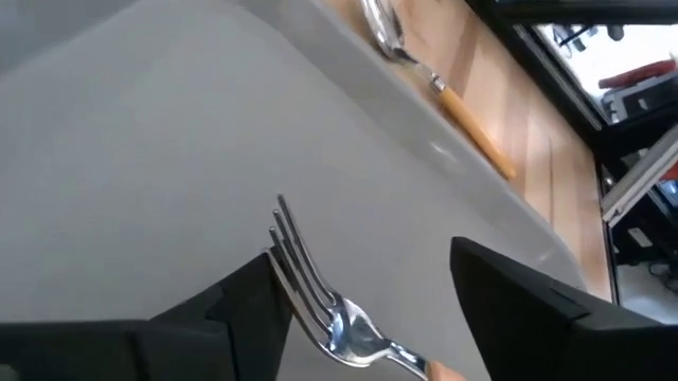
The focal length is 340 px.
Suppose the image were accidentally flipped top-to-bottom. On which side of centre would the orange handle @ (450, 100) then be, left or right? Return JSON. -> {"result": "right"}
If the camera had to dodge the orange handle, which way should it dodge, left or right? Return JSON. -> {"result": "left"}
